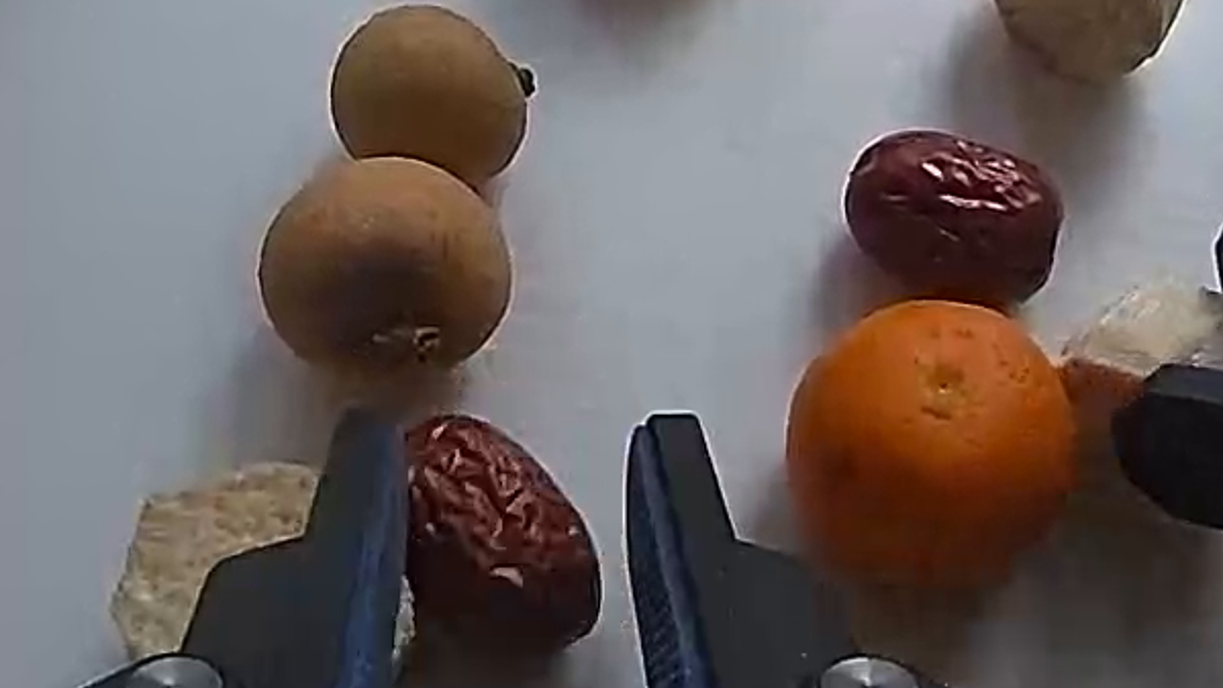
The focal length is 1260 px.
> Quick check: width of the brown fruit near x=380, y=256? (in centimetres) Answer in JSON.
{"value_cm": 2.8}
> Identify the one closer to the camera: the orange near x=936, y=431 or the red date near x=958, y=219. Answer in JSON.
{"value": "orange"}
